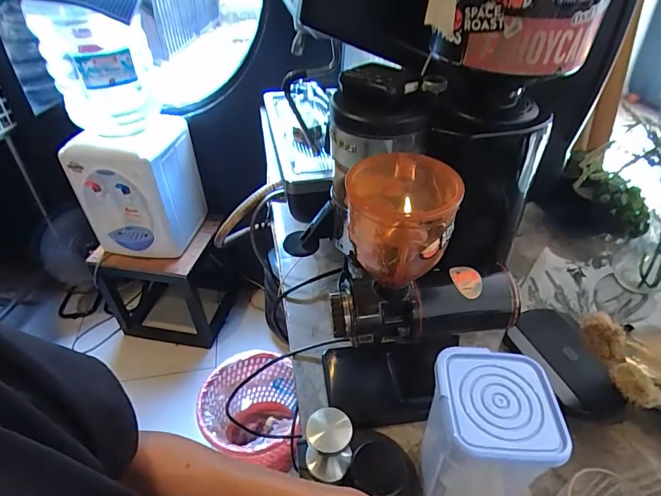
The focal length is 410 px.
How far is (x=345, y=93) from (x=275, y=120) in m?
0.497

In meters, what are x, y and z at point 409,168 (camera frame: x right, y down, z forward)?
(0.068, -0.068, 0.353)

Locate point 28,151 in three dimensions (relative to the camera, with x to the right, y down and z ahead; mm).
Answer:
(-1135, -362, 1544)

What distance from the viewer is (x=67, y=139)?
119.9 centimetres

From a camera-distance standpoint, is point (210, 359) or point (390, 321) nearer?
point (390, 321)

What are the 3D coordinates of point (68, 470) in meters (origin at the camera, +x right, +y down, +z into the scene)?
(-0.164, 0.139, 0.256)

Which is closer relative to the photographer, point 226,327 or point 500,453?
point 500,453

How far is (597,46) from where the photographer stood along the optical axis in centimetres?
62.3

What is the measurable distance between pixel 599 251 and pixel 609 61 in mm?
412

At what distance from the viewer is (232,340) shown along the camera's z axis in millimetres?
1764

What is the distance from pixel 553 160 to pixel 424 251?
1.860ft

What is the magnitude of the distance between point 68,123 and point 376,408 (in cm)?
115.8

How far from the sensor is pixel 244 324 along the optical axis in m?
1.817

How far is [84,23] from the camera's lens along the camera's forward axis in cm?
99.1

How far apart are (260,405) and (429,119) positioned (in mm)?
1278

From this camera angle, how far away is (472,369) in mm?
402

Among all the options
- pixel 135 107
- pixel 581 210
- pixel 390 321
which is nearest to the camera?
pixel 390 321

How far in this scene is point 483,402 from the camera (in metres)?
0.380

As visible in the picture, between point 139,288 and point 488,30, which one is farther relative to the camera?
point 139,288

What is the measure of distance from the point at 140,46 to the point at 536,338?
3.747ft

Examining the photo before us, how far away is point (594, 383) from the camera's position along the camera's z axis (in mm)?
592

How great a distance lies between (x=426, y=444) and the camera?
52.7 centimetres

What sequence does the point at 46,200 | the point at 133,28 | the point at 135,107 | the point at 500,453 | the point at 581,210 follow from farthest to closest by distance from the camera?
1. the point at 46,200
2. the point at 135,107
3. the point at 133,28
4. the point at 581,210
5. the point at 500,453
